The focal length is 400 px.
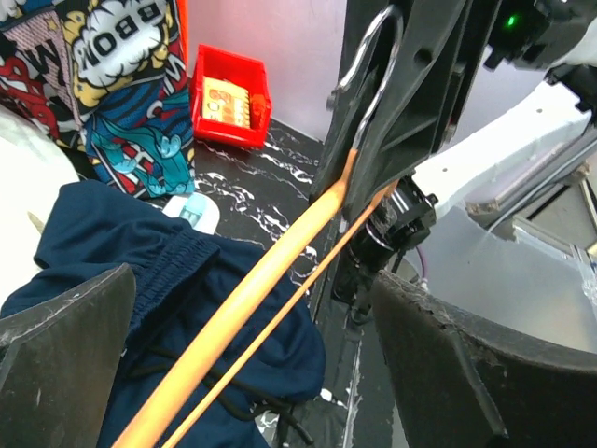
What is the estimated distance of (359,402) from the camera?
1.526 ft

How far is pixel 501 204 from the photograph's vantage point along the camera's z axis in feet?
2.662

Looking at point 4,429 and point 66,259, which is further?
point 66,259

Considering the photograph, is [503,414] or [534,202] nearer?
[503,414]

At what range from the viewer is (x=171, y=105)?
0.474 m

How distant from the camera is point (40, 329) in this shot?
81 mm

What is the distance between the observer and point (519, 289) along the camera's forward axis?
73.7cm

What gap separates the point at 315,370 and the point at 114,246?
24.8cm

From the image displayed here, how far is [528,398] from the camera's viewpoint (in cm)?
6.7

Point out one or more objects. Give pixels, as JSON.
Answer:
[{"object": "hanger", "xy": [241, 313]}]

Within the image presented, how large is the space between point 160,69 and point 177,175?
0.142m

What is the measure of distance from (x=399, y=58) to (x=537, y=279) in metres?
0.731

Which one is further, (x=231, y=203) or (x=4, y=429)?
(x=231, y=203)

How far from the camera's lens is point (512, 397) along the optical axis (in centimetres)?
7.1

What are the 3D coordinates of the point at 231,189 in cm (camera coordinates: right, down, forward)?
(-10.1, -5.1, 59.9)

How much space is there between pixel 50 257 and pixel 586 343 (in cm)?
81.4

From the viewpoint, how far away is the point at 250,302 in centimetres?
15.4

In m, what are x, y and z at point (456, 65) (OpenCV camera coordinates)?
(0.080, -0.081, 0.215)
